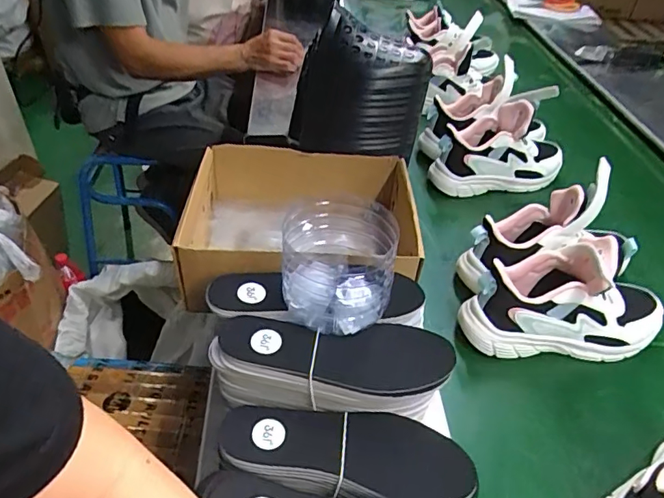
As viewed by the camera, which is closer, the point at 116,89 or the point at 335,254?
the point at 335,254

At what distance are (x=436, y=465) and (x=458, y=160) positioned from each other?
1.785ft

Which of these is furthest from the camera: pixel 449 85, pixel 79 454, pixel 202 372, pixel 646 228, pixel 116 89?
pixel 116 89

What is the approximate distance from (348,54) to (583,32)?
1.284m

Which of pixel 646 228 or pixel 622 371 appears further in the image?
pixel 646 228

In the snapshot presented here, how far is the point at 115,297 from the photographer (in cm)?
130.5

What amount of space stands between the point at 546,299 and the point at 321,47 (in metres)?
0.482

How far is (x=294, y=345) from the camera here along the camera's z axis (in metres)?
0.459

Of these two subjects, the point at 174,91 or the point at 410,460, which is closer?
the point at 410,460

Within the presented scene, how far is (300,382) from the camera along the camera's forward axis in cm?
44.1

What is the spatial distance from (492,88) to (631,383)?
564 millimetres

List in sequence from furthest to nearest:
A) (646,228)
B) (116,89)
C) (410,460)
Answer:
1. (116,89)
2. (646,228)
3. (410,460)

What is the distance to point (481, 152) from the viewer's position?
2.695 feet

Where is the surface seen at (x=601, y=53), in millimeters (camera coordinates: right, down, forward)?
(683, -495, 1298)

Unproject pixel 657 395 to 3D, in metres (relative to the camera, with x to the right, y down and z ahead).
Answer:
(0.367, 0.165, 0.566)

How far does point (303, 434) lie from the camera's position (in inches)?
16.91

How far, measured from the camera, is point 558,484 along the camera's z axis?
19.62 inches

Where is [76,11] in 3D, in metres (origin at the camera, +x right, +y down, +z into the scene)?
(-0.487, -0.452, 0.983)

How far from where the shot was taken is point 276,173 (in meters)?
0.693

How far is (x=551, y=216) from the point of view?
2.198ft

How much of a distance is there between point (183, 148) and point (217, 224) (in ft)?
1.932

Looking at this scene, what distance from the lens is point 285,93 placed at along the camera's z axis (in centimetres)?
107.6

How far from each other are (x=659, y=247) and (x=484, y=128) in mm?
331
